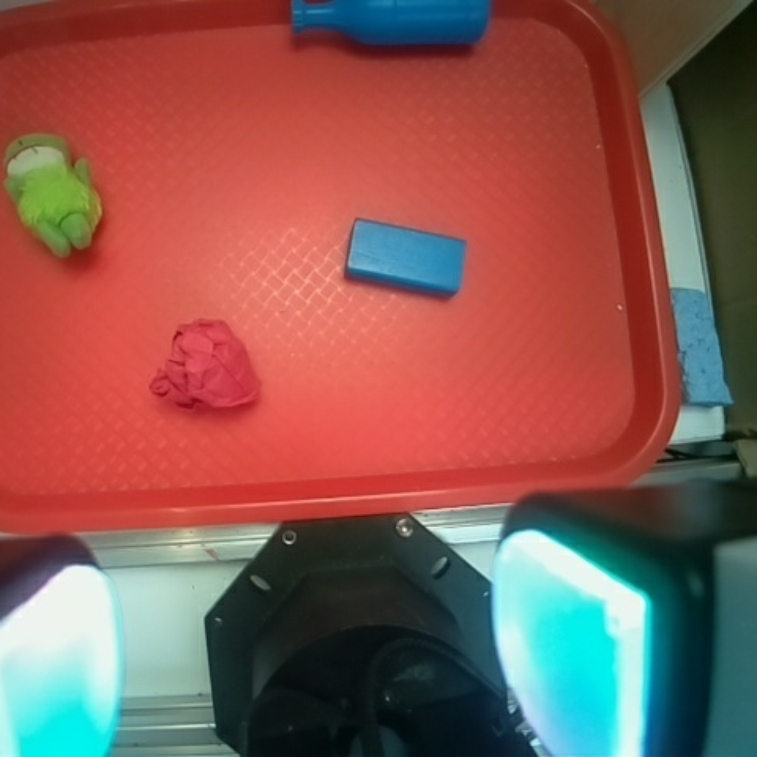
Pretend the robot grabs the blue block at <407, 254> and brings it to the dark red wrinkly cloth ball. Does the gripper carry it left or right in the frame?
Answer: Left.
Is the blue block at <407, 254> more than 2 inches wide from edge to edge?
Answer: Nope.
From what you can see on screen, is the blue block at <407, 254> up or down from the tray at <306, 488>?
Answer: Up.
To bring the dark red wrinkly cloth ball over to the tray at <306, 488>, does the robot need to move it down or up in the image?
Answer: Down.
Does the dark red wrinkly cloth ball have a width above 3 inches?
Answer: Nope.
